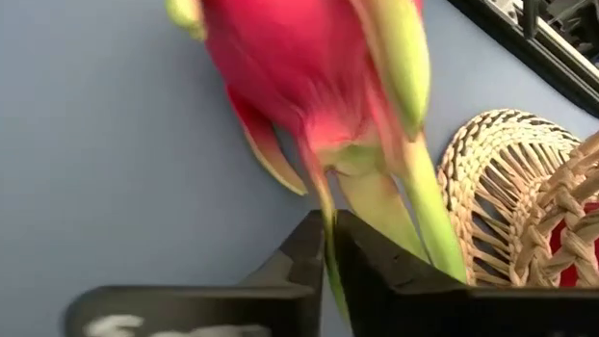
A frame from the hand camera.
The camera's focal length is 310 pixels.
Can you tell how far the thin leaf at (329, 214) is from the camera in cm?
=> Maybe 10.5 cm.
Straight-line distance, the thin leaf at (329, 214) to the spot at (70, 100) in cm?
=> Looks like 10.2 cm.
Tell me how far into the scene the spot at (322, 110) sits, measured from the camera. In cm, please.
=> Close to 10.6 cm.
